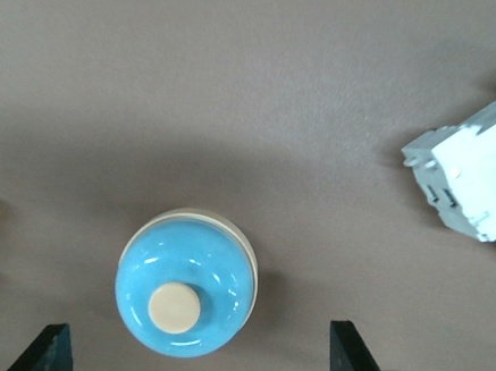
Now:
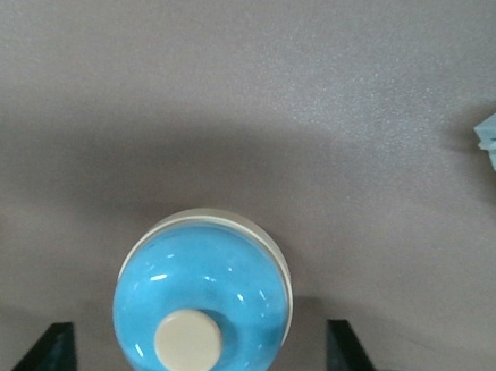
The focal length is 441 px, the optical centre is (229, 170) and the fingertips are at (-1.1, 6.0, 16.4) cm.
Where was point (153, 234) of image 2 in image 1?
[148, 227]
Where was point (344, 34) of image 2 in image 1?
[301, 73]
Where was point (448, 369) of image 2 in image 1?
[382, 340]
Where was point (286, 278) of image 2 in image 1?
[252, 263]
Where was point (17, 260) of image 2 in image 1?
[36, 248]
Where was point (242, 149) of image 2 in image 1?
[220, 161]
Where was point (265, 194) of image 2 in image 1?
[237, 198]
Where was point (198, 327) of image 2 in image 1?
[183, 296]
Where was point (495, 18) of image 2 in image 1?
[417, 65]
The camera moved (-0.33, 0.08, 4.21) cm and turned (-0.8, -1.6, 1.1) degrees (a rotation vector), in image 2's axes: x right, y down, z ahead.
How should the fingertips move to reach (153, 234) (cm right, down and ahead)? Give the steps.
Same point in image 1: (148, 227)
Lens distortion: small
Corrected for the turn = (148, 227) rotated by (0.8, 1.6, -1.1) degrees = (162, 222)
Parallax in y = 222 - 234 = -12 px
Pixels from centre = 222 - 170 = 52 px
Depth = (focal length × move down - pixels from centre × move ahead) / parallax = (441 × 0.08 - 52 × 4.21) / (-12) = (35.28 - 218.92) / (-12) = -183.64 / (-12) = 15.3 cm
Right of the camera = (x - centre x) × depth / focal length = (153 - 229) × 15.3 / 441 = -2.6 cm
Down from the camera = (y - centre y) × depth / focal length = (234 - 170) × 15.3 / 441 = 2.2 cm
From the fingertips = (right, down, depth) - fingertips = (-2.6, 2.2, 15.3) - (-1.1, 6.0, 16.4) = (-1.5, -3.8, -1.1) cm
Would the fingertips close on that exact spot? no
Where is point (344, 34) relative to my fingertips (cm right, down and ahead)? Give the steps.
Same point in image 1: (301, 73)
Lens distortion: small
Corrected for the turn = (301, 73) rotated by (0.8, 1.6, -1.1) degrees = (312, 65)
Parallax in x = 312 - 344 = -32 px
Pixels from centre = 312 - 229 = 83 px
Depth = (focal length × move right - pixels from centre × move ahead) / parallax = (441 × (-0.33) - 83 × 4.21) / (-32) = (-145.53 - 349.43) / (-32) = -494.96 / (-32) = 15.5 cm
Right of the camera = (x - centre x) × depth / focal length = (344 - 229) × 15.5 / 441 = 4.0 cm
Down from the camera = (y - centre y) × depth / focal length = (34 - 170) × 15.5 / 441 = -4.8 cm
From the fingertips = (right, down, depth) - fingertips = (4.0, -4.8, 15.5) - (-1.1, 6.0, 16.4) = (5.1, -10.8, -0.9) cm
Would the fingertips close on that exact spot? no
